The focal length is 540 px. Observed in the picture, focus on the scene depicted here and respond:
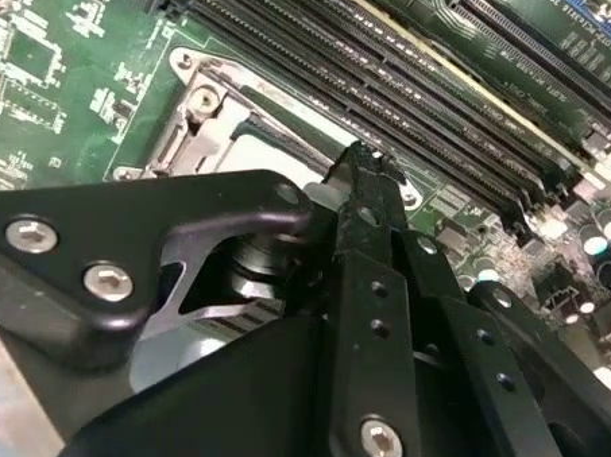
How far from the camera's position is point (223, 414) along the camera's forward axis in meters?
0.066

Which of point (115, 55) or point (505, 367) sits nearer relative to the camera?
point (505, 367)

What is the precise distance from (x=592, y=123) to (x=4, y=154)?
0.215 metres

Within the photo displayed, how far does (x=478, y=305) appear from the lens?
11.3cm

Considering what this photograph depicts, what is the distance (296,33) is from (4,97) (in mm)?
111

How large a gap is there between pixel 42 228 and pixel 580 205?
160 millimetres

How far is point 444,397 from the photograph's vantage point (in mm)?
84

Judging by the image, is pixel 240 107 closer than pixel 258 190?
No

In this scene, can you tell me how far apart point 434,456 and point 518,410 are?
0.014 meters

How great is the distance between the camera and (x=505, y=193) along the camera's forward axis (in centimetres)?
19.2

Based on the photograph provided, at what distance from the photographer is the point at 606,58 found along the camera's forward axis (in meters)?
0.160

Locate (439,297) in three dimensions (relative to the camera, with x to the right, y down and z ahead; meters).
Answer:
(0.025, 0.013, 0.099)

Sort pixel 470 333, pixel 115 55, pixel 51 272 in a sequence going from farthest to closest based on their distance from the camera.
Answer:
pixel 115 55, pixel 470 333, pixel 51 272

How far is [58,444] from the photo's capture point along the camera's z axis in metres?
0.063

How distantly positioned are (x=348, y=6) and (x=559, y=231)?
0.102 m

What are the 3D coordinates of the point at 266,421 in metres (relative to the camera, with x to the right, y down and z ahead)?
(-0.005, 0.024, 0.068)

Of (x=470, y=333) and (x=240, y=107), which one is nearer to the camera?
(x=470, y=333)

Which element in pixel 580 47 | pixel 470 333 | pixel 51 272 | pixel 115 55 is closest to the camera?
pixel 51 272

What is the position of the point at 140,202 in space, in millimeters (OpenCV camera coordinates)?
(-26, -4, 87)

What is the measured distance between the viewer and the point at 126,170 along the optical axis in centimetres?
20.8

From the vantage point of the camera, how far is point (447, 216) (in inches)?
7.98

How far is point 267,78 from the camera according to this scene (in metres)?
0.179
